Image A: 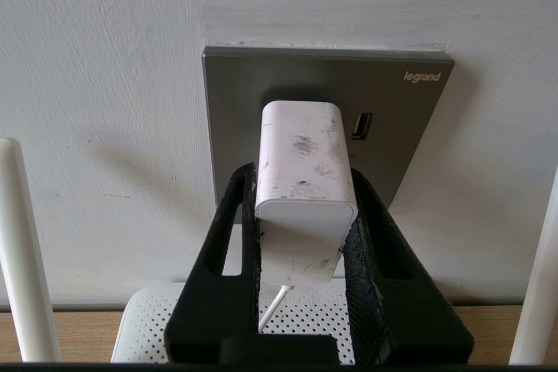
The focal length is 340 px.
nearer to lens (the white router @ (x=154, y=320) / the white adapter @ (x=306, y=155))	The white adapter.
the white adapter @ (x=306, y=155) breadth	2.9 cm.
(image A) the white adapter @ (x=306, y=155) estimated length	6.8 cm.
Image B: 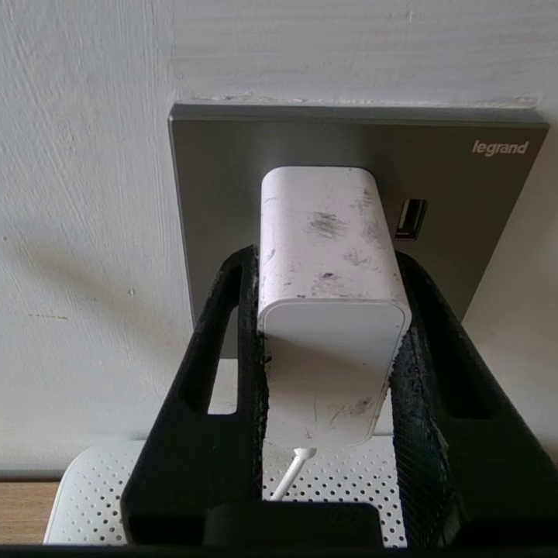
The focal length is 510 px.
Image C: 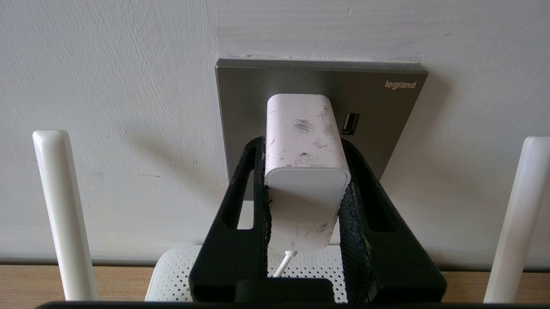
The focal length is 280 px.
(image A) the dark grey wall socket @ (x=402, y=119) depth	13.1 cm.
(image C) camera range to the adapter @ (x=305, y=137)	10.3 cm.
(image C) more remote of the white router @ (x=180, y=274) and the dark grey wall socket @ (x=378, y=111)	The white router.
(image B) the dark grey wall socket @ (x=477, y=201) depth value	13.0 cm.
